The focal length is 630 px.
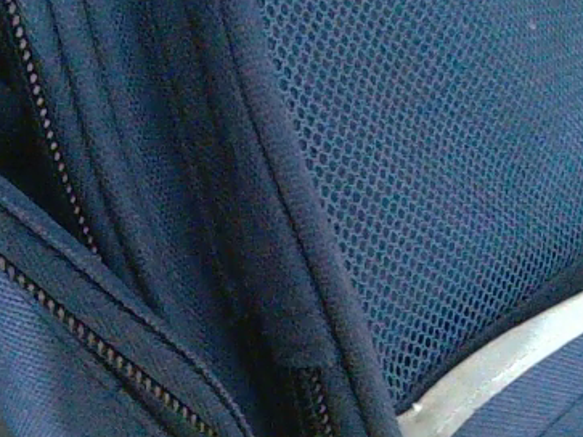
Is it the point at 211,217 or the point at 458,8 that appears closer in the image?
the point at 211,217

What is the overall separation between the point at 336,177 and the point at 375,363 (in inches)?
1.21

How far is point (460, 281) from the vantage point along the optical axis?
0.402 feet

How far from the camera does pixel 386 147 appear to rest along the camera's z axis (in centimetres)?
11.4

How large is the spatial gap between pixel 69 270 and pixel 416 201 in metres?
0.063

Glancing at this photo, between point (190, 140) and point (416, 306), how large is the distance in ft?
0.164

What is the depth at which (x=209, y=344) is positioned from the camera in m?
0.101

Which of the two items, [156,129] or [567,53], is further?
[567,53]

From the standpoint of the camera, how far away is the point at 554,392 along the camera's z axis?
0.134m

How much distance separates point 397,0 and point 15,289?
8.4 centimetres

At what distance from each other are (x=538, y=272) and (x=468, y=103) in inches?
1.59

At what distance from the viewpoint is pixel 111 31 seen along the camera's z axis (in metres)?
0.096

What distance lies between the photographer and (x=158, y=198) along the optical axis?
99 millimetres

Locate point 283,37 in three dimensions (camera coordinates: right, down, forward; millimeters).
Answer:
(-1, -29, 102)

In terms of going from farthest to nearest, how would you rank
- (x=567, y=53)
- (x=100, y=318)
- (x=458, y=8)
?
(x=567, y=53) > (x=458, y=8) > (x=100, y=318)

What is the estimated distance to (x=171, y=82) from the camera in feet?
0.333

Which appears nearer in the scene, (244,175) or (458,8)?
(244,175)

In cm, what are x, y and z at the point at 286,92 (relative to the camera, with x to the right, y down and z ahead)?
(-0.1, -2.0, 10.1)

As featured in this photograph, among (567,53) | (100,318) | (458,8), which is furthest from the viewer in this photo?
(567,53)

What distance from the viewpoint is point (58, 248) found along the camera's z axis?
0.085 m

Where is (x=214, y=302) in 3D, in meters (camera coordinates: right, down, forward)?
(-0.013, 0.014, 0.103)

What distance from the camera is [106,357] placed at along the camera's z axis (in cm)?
8.8
